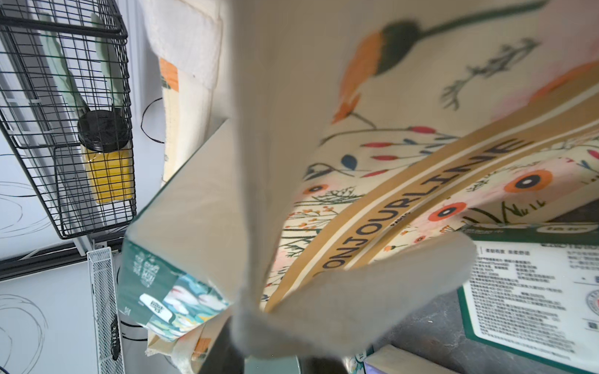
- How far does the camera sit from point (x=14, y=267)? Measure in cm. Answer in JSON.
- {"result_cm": 53.2}
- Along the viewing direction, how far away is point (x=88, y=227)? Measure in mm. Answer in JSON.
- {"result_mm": 301}
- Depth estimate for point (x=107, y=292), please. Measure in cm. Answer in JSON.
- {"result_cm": 56.3}
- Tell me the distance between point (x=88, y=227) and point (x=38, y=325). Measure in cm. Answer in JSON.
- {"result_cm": 47.3}
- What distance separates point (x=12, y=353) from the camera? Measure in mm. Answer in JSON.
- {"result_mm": 477}
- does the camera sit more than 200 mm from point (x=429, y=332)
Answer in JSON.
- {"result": true}
